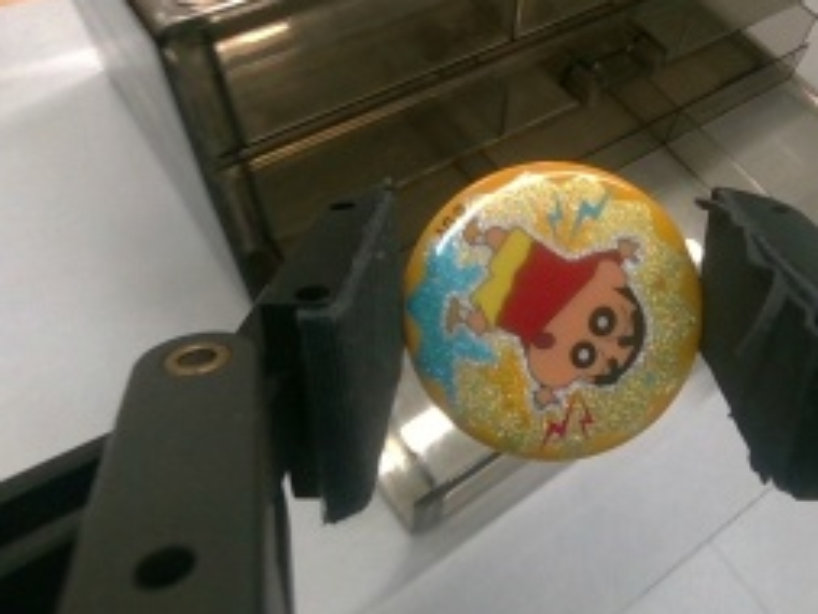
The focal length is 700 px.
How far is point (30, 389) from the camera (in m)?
0.187
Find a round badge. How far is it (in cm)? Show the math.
Position in the image: (548, 276)
Edges: (552, 163), (552, 457)
Apparent size = 457 - 163 = 294 px
Real size ≈ 4.1 cm
Depth = focal length * real size / apparent size = 700 * 4.1 / 294 = 9.8 cm
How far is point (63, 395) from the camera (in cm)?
18.7
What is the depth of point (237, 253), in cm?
16.9
